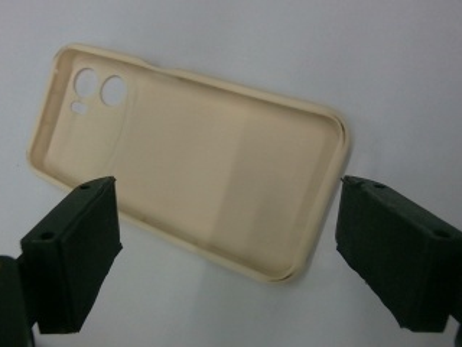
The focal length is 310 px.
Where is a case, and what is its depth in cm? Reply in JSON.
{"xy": [221, 153], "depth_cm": 15.6}
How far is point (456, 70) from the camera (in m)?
0.12
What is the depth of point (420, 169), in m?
0.13
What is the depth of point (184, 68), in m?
0.17
